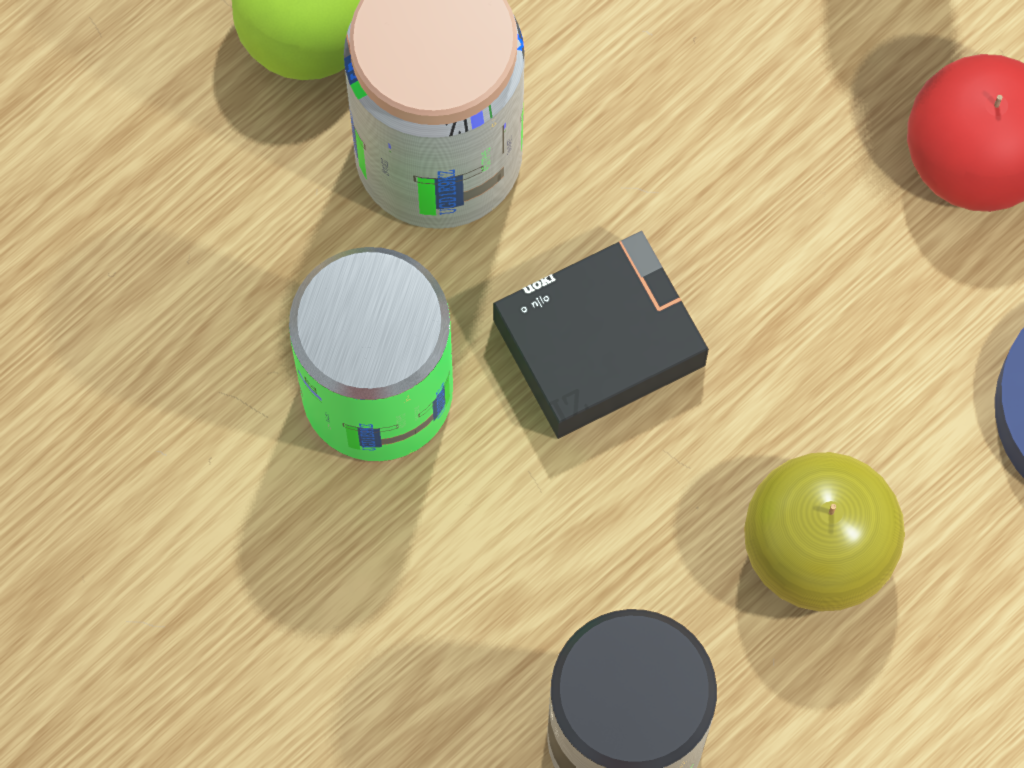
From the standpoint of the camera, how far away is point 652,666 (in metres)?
1.45

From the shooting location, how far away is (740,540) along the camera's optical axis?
62.40 inches

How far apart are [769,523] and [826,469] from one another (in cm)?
3.7

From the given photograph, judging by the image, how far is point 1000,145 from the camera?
5.167 ft

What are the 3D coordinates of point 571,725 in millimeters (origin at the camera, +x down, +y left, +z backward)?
(151, -26, -1445)

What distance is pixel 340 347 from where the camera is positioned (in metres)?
1.50

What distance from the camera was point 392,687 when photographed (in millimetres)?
1562

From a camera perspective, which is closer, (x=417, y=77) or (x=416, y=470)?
(x=417, y=77)

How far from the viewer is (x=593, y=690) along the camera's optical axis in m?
1.45

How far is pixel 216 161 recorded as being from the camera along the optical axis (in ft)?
5.39

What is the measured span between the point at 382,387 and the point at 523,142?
208mm

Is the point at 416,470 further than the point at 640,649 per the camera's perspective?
Yes

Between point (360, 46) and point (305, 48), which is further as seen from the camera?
point (305, 48)

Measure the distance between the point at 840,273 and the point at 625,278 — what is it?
112 millimetres

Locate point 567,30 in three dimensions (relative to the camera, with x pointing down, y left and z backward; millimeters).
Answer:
(-180, -28, -1665)

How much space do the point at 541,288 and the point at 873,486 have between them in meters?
0.19

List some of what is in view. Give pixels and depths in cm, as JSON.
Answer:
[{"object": "can", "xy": [631, 694], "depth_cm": 145.0}]

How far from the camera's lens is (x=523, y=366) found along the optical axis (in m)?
1.59
